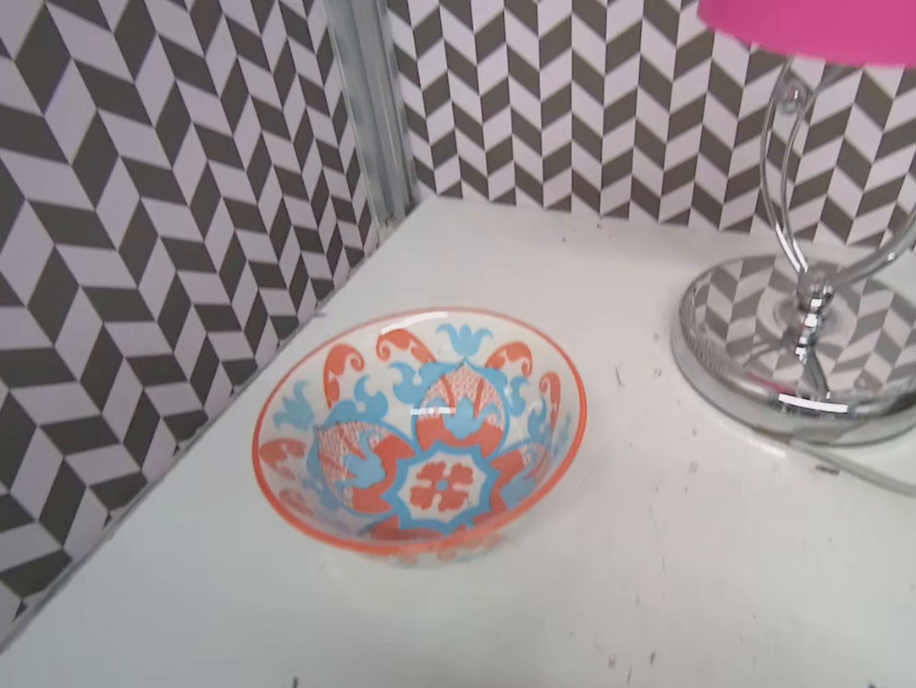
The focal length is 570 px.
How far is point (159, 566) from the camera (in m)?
0.241
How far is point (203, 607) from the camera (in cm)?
22.6
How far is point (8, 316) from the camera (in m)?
0.252
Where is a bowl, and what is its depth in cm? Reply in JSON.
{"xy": [420, 436], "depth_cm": 26.7}
